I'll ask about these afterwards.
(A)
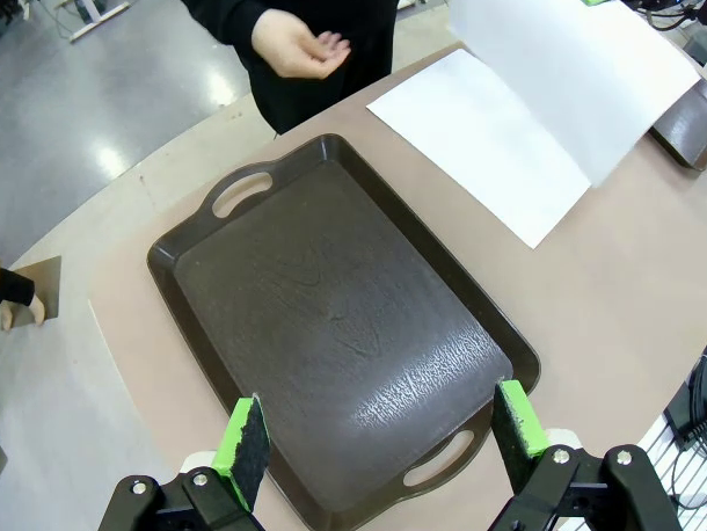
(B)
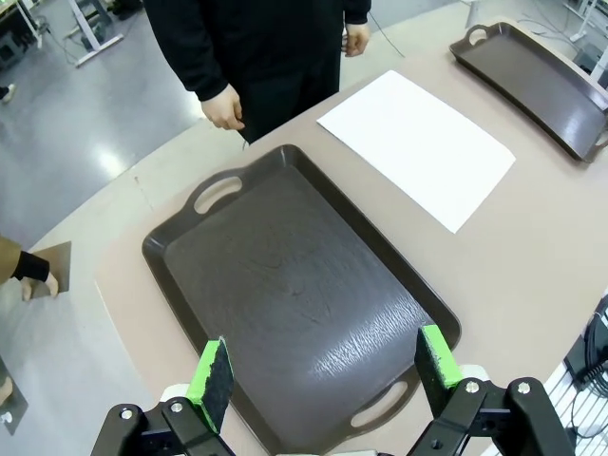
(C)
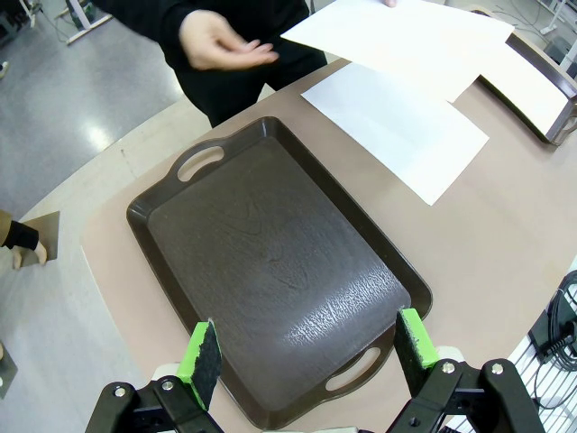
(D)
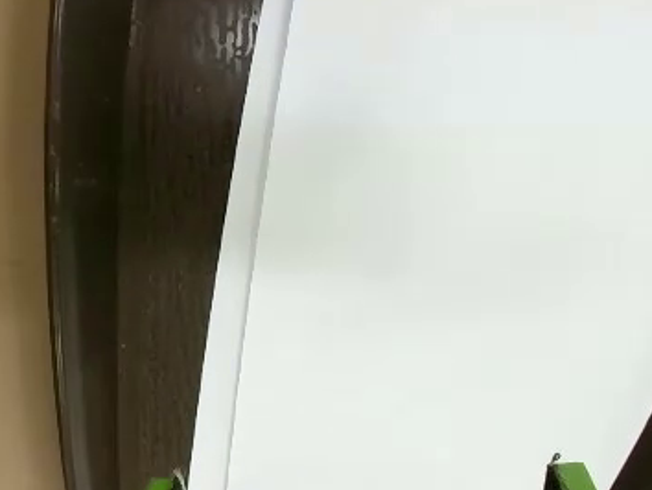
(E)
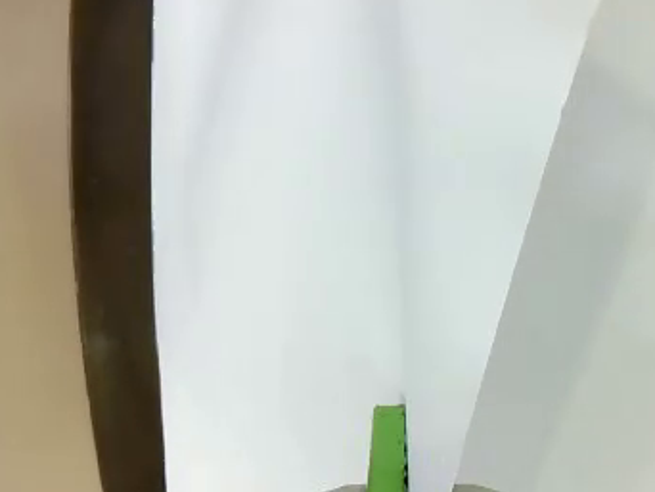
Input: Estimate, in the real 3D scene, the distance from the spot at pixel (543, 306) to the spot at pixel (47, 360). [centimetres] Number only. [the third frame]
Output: 194.4
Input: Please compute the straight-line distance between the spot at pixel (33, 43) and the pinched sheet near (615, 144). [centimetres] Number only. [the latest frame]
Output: 26.2
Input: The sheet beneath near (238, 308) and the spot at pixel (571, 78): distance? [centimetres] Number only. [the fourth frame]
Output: 13.7
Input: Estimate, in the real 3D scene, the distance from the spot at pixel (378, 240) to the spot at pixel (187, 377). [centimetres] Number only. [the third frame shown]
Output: 38.4
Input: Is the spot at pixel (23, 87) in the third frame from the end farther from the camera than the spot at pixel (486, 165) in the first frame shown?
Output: Yes.
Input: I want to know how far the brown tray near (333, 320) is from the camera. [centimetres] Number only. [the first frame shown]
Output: 45.1
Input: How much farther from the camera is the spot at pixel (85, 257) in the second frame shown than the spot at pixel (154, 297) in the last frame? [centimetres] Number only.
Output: 126.4
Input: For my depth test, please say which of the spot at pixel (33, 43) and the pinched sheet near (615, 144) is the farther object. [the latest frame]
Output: spot at pixel (33, 43)
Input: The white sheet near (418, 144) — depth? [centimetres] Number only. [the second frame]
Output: 54.7
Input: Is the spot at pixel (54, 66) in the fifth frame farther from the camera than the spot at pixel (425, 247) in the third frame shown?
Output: No.
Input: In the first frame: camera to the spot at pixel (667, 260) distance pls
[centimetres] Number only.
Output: 46.1
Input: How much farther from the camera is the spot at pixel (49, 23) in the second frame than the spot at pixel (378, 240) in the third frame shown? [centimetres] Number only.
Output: 250.0
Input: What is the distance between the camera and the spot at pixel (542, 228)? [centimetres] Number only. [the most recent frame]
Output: 18.1
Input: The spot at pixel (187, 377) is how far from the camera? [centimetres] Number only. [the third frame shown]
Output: 9.2
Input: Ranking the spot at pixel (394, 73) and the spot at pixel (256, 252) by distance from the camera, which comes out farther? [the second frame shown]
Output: spot at pixel (394, 73)
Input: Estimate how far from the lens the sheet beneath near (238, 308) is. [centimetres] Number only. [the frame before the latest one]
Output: 21.7
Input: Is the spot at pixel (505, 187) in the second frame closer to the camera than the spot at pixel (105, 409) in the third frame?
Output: No.
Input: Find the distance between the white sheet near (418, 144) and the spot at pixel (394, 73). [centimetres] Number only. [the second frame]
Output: 18.8
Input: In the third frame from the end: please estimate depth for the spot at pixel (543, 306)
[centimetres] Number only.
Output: 39.9
